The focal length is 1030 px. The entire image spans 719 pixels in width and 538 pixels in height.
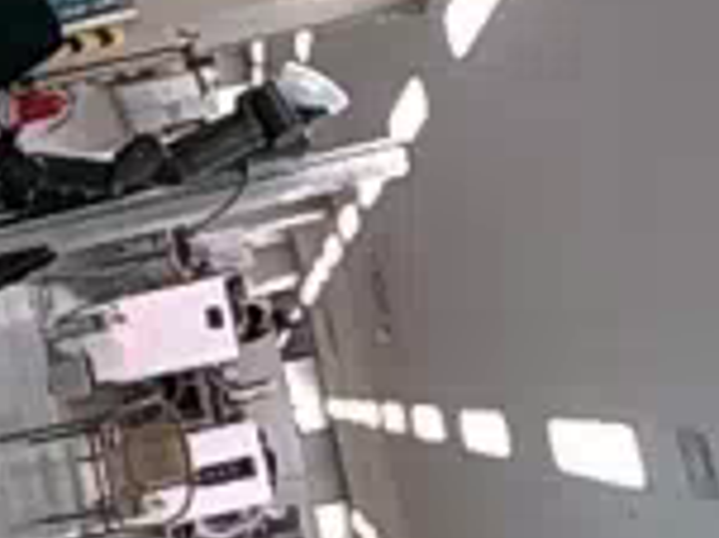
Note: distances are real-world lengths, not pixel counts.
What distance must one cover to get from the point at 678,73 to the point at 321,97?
1.423 meters

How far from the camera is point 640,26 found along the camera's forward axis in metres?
3.520

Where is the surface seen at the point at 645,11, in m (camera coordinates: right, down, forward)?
(0.867, -0.811, 3.484)

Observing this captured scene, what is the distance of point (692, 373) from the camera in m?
3.697

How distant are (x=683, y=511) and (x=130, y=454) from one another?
7.474 feet

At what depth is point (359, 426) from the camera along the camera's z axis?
6.726 metres

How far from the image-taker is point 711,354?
357.1 centimetres

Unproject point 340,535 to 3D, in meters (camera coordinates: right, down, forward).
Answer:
(-0.148, 1.718, 6.720)

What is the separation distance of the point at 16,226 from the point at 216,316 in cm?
317.2

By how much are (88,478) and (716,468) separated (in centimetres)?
295.9

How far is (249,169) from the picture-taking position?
234.2 cm

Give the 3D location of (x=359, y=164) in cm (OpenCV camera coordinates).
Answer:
(-1.2, -24.4, 244.2)

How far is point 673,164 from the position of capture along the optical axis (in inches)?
138.63

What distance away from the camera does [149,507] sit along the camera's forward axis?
186.29 inches

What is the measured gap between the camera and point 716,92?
322.7 cm

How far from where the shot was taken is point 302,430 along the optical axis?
6.683m
